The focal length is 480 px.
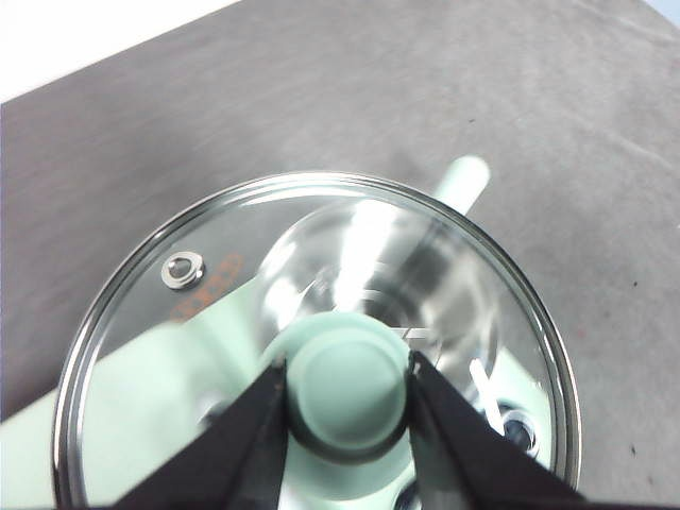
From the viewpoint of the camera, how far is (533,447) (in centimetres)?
34.0

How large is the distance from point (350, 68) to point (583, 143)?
283 millimetres

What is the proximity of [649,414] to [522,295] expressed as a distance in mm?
360

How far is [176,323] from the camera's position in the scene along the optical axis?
0.571ft

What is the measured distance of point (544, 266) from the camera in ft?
1.601

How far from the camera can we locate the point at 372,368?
112 mm

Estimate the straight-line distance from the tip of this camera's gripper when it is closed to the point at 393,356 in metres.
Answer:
0.015

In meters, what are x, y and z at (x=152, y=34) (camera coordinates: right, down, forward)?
(-0.216, -0.244, 0.536)

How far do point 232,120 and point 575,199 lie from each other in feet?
1.238

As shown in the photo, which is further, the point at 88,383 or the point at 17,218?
the point at 17,218

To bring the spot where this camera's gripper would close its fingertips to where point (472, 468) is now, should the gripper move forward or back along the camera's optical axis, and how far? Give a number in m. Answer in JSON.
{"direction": "back", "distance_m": 0.049}

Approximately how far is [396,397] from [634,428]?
1.389 ft

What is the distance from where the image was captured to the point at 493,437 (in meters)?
0.081

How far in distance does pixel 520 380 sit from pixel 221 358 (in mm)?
223

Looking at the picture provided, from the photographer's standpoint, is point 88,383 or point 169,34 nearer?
point 88,383

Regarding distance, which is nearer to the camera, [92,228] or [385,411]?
[385,411]

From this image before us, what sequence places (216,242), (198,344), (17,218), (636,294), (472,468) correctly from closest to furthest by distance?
(472,468) → (216,242) → (198,344) → (17,218) → (636,294)

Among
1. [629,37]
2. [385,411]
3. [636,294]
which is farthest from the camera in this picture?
[629,37]

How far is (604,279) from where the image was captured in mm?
490

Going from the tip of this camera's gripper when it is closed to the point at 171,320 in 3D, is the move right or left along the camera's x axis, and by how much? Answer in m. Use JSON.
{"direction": "left", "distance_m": 0.064}

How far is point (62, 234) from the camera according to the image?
434 mm

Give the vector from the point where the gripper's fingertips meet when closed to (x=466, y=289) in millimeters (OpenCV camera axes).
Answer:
(45, -16, 64)

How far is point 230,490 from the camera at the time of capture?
7.6 centimetres

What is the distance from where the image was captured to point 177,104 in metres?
0.506

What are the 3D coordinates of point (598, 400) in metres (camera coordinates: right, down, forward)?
(0.227, 0.131, 0.439)

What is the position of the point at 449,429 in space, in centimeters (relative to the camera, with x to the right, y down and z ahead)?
(1.8, 3.0, 8.5)

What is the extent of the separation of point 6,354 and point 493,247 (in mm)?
396
